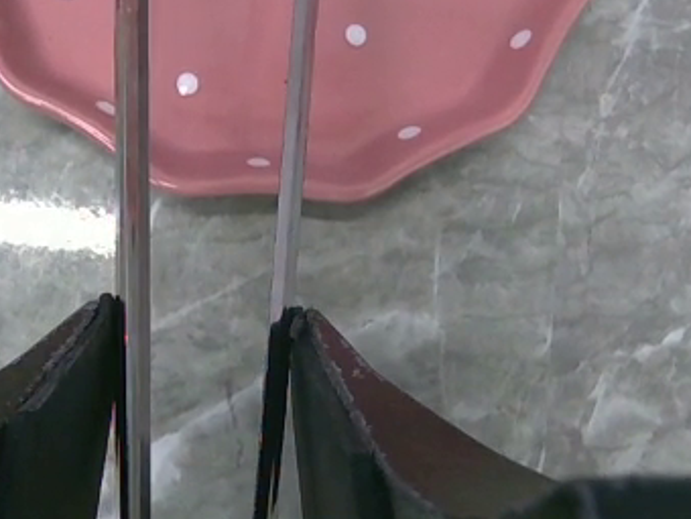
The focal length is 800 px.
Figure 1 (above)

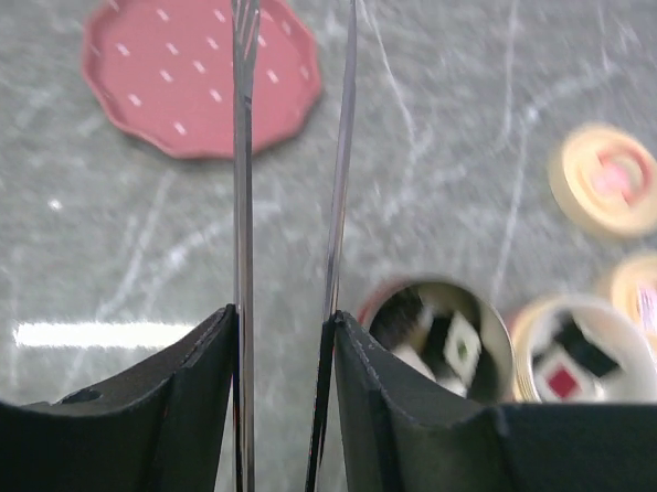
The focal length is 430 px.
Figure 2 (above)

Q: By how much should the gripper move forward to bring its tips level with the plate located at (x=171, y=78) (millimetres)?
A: 272
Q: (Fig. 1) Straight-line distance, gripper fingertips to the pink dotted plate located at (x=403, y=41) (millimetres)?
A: 125
